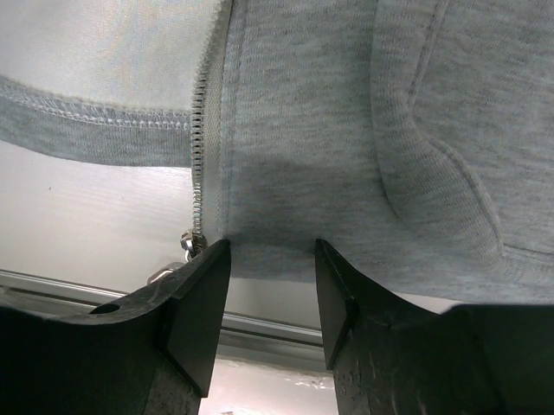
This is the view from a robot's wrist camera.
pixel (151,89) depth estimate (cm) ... 11.5
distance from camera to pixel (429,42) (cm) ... 10.8
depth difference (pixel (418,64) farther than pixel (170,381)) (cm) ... 3.6
